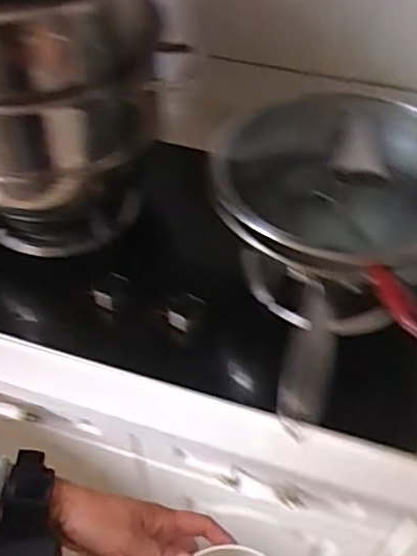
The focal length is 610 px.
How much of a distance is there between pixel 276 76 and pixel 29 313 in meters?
0.561

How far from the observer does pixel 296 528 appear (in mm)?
955

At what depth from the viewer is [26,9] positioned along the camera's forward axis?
0.598 m

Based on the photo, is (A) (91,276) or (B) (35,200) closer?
(B) (35,200)

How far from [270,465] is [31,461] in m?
0.310

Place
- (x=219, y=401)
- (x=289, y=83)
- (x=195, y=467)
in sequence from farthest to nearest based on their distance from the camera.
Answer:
(x=289, y=83)
(x=195, y=467)
(x=219, y=401)

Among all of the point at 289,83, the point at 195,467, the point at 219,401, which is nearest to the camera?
the point at 219,401

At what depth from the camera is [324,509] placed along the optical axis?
0.850 m

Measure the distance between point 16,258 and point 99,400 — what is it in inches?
12.31

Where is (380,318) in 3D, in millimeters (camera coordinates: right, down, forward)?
(225, 53, 804)

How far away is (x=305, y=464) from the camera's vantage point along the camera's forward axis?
0.707 meters

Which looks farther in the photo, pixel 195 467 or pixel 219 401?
pixel 195 467

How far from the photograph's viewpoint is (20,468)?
499mm

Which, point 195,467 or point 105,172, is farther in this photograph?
point 195,467

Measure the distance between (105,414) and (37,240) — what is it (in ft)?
0.927

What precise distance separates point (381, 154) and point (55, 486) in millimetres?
573

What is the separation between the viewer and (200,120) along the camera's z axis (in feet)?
3.589

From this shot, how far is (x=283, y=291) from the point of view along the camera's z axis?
822mm

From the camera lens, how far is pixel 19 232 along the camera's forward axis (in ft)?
2.969

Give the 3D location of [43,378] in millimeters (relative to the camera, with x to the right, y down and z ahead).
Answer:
(-208, 127, 780)

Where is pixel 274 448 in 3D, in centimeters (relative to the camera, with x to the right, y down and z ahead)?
(7.7, 19.9, 71.8)

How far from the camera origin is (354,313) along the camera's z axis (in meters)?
0.815

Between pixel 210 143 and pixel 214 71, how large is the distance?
12.9 cm
